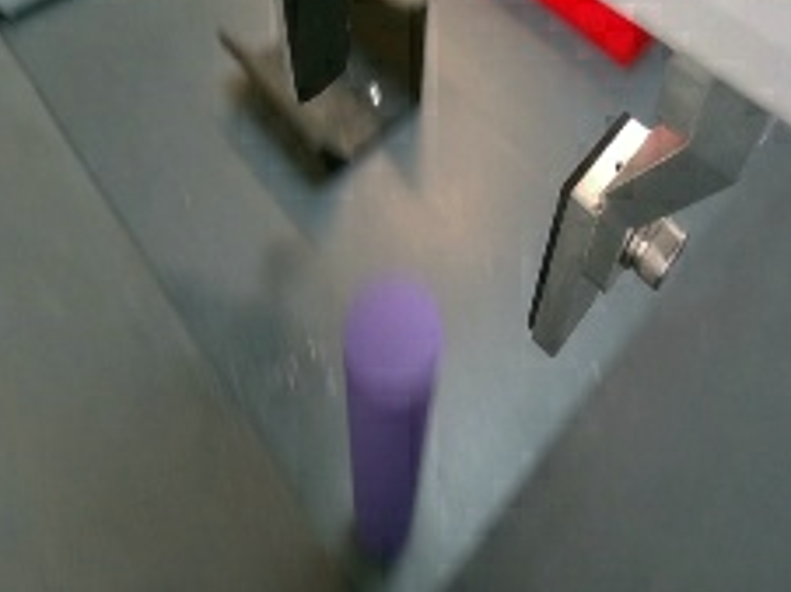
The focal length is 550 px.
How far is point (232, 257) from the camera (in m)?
0.37
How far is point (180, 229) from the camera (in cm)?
37.8
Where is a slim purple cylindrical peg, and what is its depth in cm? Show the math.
Pixel: (393, 334)
Opposite edges: (351, 418), (425, 418)
Size in the image = 425 - 351 = 74 px
True size ≈ 2.5 cm
Depth = focal length · true size / size in the image = 550 · 2.5 / 74 = 18.6 cm
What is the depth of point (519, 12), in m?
0.50
